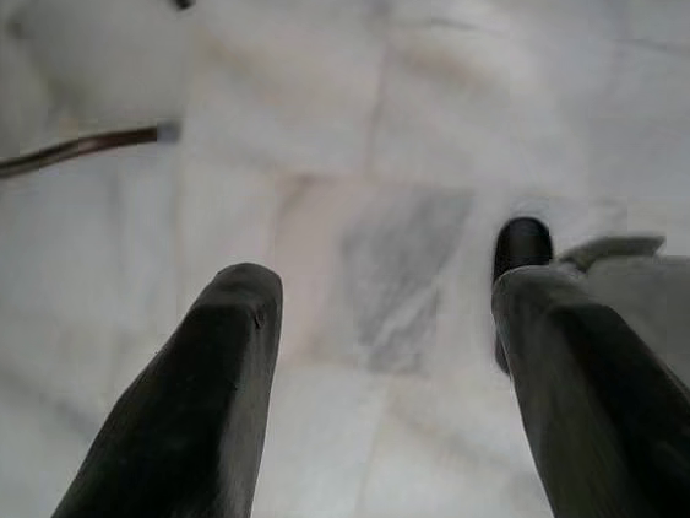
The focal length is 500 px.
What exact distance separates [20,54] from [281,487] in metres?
0.838

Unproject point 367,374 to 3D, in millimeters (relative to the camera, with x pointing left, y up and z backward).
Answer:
(-30, -152, -655)

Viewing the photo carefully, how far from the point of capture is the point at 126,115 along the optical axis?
79.8 cm

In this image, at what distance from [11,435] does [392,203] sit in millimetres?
763

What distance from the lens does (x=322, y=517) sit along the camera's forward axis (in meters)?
0.678

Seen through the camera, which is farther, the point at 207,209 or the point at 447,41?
the point at 207,209

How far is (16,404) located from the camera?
861mm

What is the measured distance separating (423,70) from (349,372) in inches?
15.64

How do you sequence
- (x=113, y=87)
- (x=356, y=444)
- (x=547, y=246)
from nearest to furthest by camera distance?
(x=547, y=246), (x=356, y=444), (x=113, y=87)

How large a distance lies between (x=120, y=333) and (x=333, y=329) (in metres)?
0.356

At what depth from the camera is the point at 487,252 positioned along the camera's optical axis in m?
0.616

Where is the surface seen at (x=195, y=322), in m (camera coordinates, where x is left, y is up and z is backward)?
(0.021, -0.009, -0.072)

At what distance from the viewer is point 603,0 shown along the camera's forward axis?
57.5 centimetres

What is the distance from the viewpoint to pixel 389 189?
0.636 meters

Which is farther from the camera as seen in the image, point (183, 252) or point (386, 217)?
point (183, 252)

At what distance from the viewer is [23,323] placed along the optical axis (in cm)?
85.6

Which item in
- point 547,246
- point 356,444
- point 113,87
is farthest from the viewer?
point 113,87

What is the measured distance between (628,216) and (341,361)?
1.298 ft

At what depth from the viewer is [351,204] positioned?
64.7 centimetres

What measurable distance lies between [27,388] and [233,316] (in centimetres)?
96.1

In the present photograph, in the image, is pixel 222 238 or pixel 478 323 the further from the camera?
pixel 222 238

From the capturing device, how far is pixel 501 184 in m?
0.608

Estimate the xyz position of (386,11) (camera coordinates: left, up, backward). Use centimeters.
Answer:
(-5.3, 31.2, -62.5)
